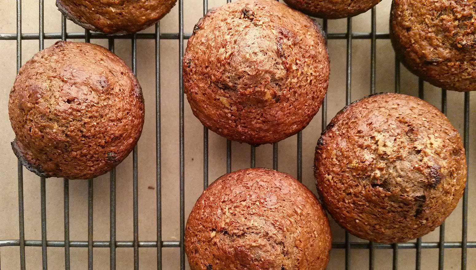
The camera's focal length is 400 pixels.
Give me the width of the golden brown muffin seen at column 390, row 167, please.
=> ~7.5 centimetres
